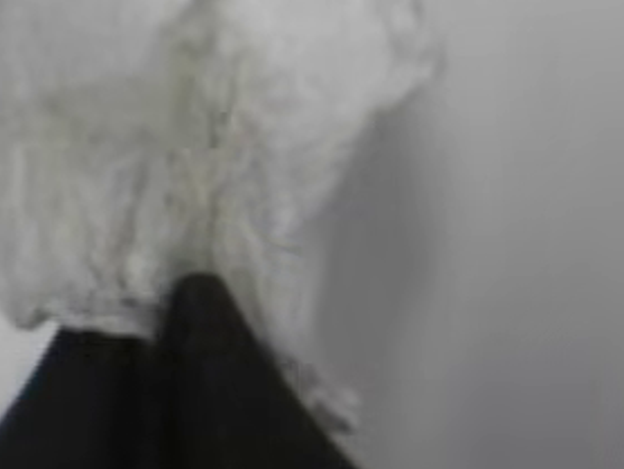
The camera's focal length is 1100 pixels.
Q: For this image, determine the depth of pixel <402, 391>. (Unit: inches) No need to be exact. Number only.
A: 9
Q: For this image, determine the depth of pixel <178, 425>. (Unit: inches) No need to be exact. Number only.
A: 4
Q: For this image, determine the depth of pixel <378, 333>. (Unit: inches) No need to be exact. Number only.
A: 9
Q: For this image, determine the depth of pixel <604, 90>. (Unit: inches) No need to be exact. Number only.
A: 9
